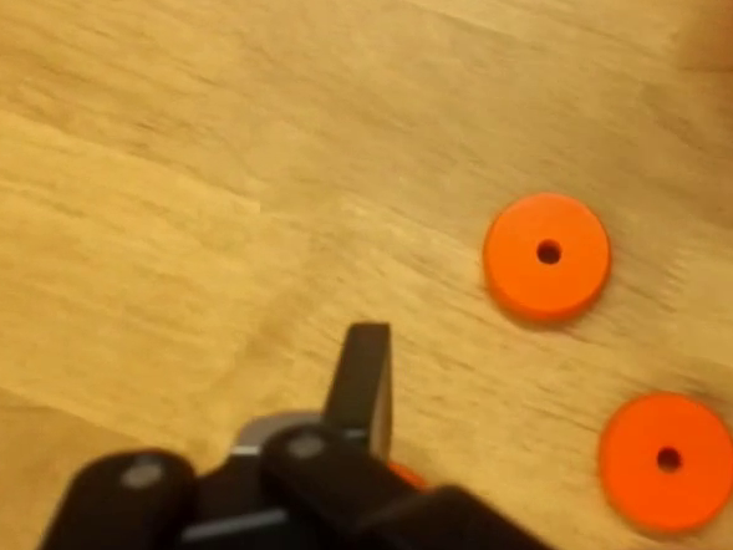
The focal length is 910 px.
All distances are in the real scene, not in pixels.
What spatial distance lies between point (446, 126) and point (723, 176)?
0.085 meters

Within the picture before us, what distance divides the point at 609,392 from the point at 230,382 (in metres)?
0.108

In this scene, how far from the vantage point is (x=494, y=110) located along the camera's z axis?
275 mm

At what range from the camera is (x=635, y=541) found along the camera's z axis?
248mm

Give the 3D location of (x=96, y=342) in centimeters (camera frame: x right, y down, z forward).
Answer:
(-7.7, 1.9, 27.4)

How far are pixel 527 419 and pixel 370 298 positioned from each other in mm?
57

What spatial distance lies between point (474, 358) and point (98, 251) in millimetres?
115

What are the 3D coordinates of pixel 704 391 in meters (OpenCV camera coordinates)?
(0.097, 0.033, 0.253)

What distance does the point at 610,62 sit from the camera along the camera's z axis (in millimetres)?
274

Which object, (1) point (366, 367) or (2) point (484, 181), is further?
(2) point (484, 181)

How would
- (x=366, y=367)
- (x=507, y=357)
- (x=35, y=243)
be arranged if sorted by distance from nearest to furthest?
1. (x=366, y=367)
2. (x=507, y=357)
3. (x=35, y=243)

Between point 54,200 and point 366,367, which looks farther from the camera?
point 54,200

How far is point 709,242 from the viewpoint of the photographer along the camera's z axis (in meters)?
0.261

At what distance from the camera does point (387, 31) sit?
283 mm

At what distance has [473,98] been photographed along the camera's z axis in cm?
27.6

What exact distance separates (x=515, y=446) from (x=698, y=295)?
0.069 meters

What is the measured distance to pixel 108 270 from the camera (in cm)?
27.8

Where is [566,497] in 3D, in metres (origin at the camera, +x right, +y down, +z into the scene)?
(0.056, 0.062, 0.252)

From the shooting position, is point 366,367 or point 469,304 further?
point 469,304

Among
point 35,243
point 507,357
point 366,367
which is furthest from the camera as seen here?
point 35,243

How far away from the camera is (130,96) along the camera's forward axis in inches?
11.33

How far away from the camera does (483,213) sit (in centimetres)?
26.9

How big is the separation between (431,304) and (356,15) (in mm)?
94
